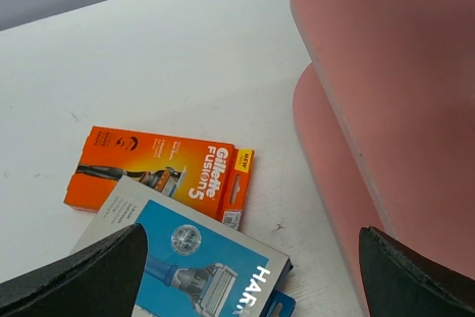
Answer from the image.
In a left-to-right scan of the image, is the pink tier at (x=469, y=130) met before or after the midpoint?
after
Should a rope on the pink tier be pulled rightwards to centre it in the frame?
no
